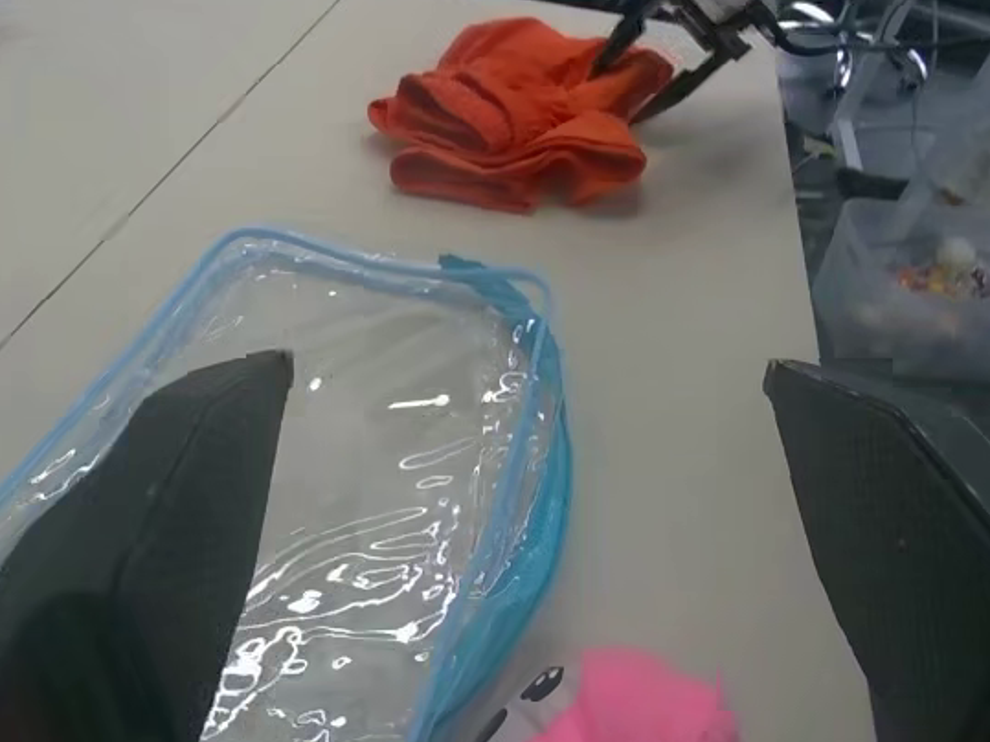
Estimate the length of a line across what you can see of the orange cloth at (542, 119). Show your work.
True size ~ 15.6 cm
Edge pixels: (396, 92), (633, 136)
Size in the image = sqrt((633 - 396)**2 + (136 - 92)**2) = 241 px
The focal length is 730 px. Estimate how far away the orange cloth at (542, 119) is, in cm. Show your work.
Depth = focal length * true size / size in the image = 730 * 15.6 / 241 = 47.3 cm
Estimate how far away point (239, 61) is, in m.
0.583
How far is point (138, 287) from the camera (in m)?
0.381
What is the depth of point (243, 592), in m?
0.082
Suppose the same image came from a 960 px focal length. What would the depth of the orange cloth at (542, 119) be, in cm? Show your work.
Depth = focal length * true size / size in the image = 960 * 15.6 / 241 = 62.1 cm
